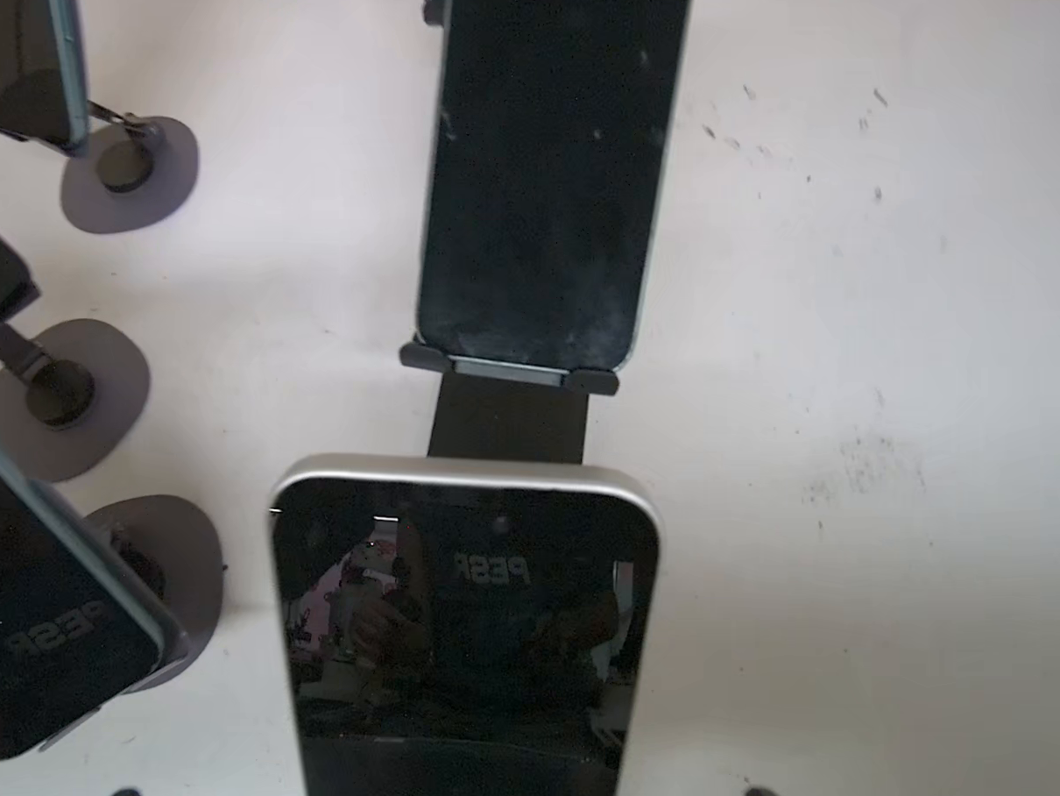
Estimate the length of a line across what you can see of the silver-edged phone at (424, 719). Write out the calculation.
Physical span ≈ 6.9 cm
Edges: (292, 703), (624, 744)
Span in the image = √((624 − 292)² + (744 − 703)²) = 335 px
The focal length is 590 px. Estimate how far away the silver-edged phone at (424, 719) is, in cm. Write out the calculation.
Distance from the camera = focal length × physical span ÷ span in the image = 590 × 6.9 ÷ 335 = 12.2 cm
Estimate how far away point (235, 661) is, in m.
0.252
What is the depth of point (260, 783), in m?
0.235
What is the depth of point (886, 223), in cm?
30.4
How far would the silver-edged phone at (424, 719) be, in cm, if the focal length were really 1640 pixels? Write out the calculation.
Distance from the camera = focal length × physical span ÷ span in the image = 1640 × 6.9 ÷ 335 = 33.8 cm
